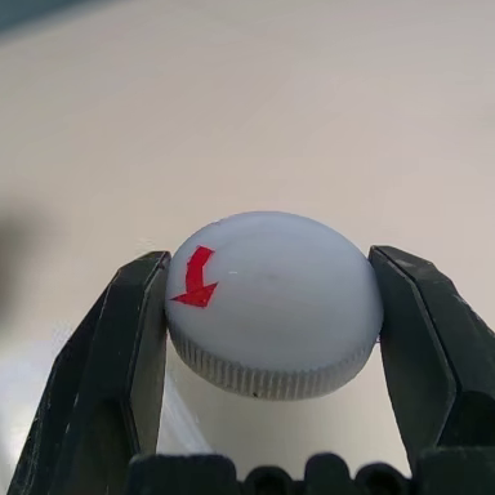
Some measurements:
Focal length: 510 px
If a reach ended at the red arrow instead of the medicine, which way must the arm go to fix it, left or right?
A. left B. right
B
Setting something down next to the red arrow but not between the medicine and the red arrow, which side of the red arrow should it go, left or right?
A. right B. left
B
